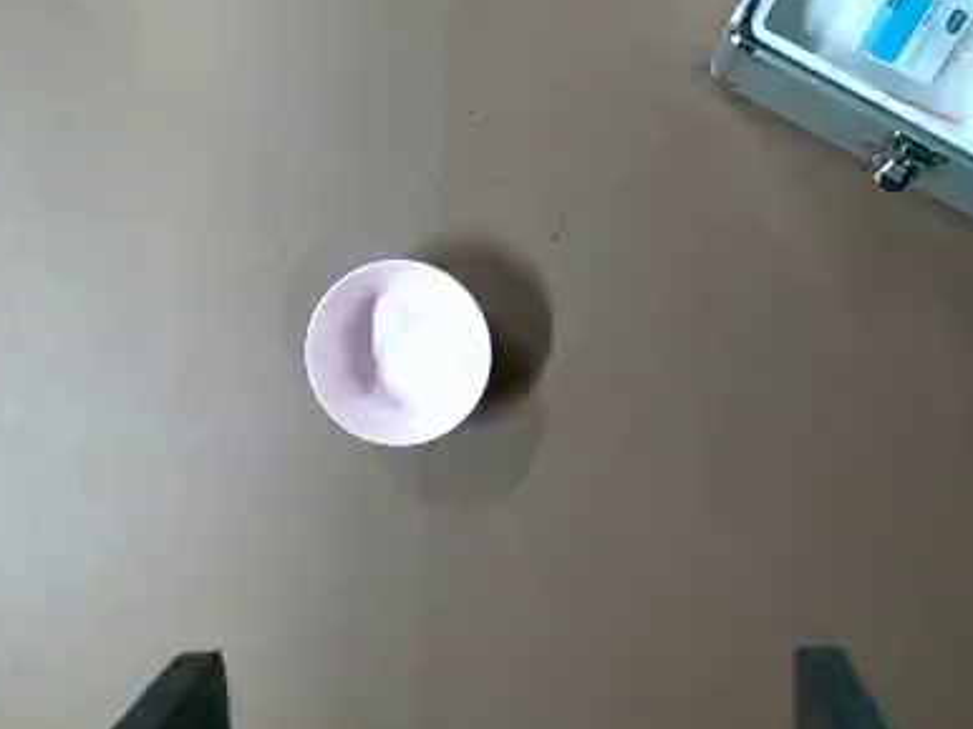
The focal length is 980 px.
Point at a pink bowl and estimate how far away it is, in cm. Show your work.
Location: (399, 336)
Opposite edges: (398, 261), (398, 445)
Apparent size = 445 - 261 = 184 px
Physical size ≈ 12.0 cm
Distance from the camera = focal length * physical size / apparent size = 980 * 12.0 / 184 = 63.9 cm
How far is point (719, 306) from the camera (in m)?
0.660
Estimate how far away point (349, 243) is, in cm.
66.5
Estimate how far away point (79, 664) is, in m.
0.686
